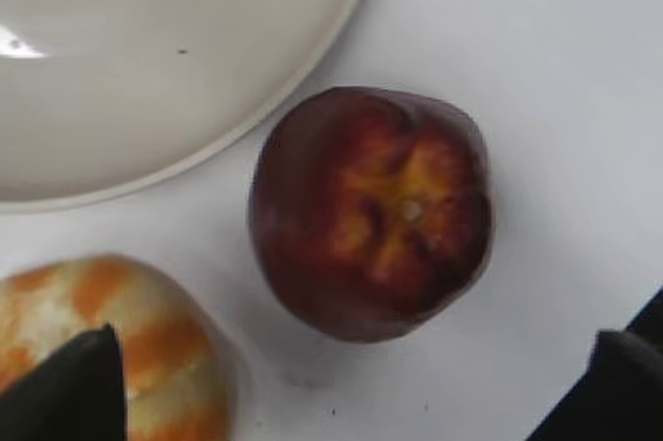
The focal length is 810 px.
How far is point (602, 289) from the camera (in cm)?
28.7
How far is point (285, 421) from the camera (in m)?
0.266
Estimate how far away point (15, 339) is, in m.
0.235
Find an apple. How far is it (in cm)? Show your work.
Position in the image: (370, 193)
Endpoints: (370, 88), (370, 340)
Size in the image = 340 − 88 = 252 px
Real size ≈ 6.5 cm
Distance = focal length × real size ÷ size in the image = 810 × 6.5 ÷ 252 = 20.9 cm
